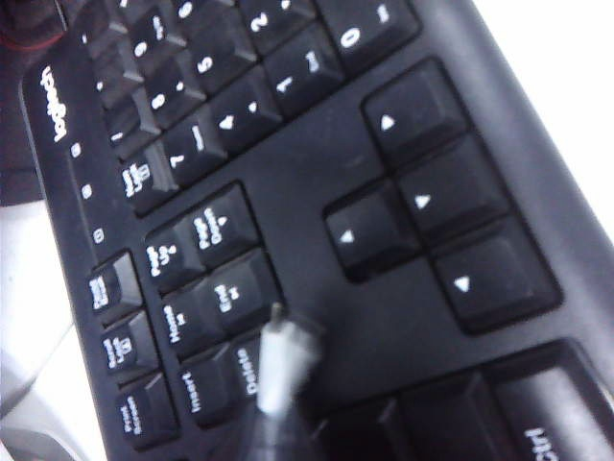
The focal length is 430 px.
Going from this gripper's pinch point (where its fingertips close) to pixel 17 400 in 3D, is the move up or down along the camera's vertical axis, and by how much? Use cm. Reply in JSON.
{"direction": "down", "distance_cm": 4.3}

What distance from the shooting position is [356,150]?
97mm

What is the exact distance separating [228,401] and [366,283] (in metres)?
0.046

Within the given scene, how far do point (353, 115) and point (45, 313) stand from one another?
18.1 cm

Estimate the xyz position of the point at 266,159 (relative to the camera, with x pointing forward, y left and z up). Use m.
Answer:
(0.108, 0.012, 0.018)

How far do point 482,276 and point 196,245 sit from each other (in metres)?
0.070

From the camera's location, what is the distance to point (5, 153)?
21.4cm

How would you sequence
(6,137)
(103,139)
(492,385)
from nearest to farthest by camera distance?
(492,385), (103,139), (6,137)

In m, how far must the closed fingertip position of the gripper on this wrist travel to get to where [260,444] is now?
0.013

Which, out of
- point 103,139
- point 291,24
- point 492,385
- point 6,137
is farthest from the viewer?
point 6,137

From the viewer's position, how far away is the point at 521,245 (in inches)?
3.18

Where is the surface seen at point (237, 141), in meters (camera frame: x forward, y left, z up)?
(0.111, 0.020, 0.023)

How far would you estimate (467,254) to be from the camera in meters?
0.083

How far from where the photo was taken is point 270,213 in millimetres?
106

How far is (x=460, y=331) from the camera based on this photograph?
3.28 inches

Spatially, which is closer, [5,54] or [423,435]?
[423,435]

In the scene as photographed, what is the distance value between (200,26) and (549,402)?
120mm

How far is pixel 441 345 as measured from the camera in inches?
3.33

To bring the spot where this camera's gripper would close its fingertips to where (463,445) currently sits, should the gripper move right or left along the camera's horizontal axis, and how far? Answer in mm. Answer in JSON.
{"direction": "right", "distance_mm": 36}

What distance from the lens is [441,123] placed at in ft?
0.287

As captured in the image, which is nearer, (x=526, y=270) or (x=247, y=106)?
(x=526, y=270)

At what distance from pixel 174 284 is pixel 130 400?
0.116ft

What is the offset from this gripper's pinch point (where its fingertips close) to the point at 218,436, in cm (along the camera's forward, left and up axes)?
(1.2, 1.5, -1.2)

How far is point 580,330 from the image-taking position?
76 millimetres

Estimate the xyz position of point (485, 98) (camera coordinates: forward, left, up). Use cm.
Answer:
(8.8, -3.4, 2.7)

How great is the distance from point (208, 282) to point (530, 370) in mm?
74

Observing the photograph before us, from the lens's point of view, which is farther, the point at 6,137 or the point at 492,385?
the point at 6,137
